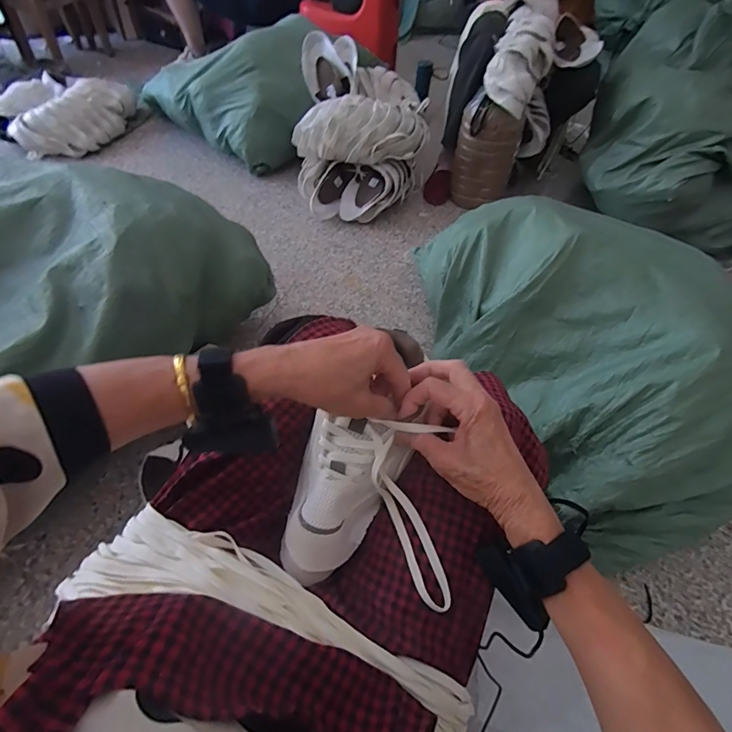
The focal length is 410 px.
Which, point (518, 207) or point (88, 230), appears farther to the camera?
point (518, 207)

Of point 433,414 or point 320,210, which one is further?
point 320,210

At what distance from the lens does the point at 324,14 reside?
5.468 ft

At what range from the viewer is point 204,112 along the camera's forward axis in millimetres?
1384

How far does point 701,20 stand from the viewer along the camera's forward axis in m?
1.141

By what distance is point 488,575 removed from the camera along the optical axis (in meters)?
0.362

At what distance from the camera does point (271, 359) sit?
0.993 ft

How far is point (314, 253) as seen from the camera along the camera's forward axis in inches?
49.32

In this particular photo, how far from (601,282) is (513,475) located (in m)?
0.609

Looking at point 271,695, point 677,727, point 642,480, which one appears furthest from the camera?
point 642,480

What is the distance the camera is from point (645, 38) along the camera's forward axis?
4.007ft

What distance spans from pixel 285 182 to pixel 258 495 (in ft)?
4.416

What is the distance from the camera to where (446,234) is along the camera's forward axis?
3.494ft

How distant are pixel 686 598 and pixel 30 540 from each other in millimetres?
1167

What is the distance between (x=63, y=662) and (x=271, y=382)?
0.189 m

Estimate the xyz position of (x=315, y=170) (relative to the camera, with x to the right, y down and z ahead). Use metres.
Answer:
(-0.159, -0.618, 1.304)

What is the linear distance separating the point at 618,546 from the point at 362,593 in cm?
55.5

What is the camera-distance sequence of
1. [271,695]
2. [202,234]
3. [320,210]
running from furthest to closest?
[320,210]
[202,234]
[271,695]

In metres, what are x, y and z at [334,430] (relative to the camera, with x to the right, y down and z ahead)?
(-0.031, 0.062, 0.397)

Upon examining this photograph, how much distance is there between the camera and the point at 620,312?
29.71 inches

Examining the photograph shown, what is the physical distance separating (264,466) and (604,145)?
4.671 ft

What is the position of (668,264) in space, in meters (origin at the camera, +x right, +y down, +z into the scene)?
(0.581, -0.196, 0.792)

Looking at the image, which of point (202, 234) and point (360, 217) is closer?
point (202, 234)
